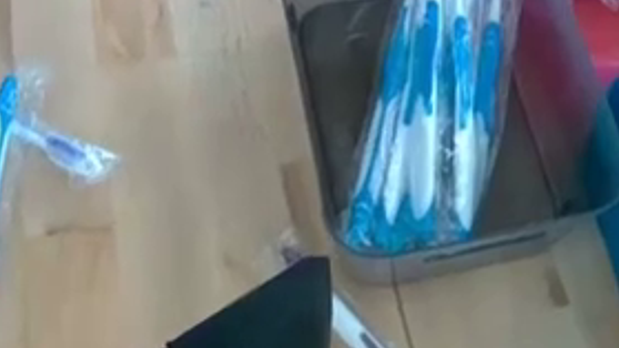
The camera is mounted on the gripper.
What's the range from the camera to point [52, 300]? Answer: 14.9 inches
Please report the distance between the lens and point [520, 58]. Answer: 15.4 inches
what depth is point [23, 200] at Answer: 15.7 inches
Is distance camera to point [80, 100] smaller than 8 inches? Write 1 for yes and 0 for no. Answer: 0
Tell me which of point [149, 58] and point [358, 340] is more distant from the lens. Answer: point [149, 58]
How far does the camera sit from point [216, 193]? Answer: 15.6 inches
